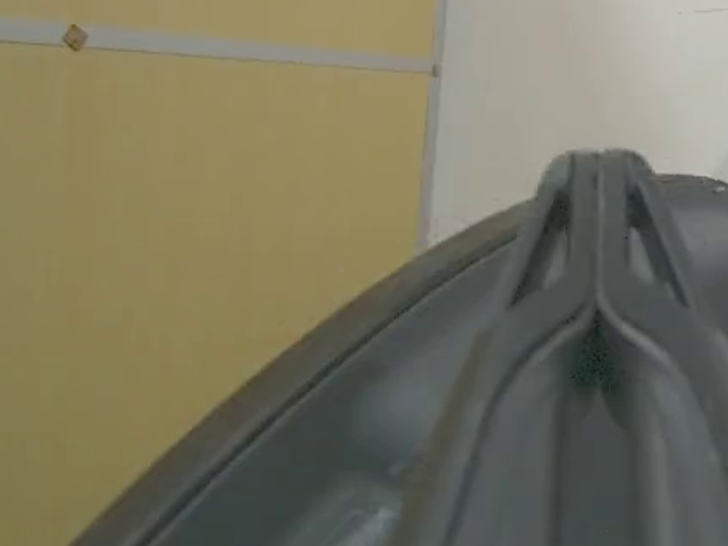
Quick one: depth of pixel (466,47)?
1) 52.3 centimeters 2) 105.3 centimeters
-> 2)
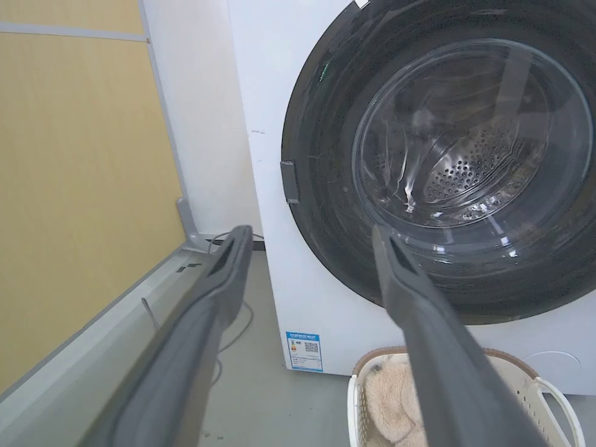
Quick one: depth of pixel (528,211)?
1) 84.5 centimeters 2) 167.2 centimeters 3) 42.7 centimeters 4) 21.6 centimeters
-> 3)
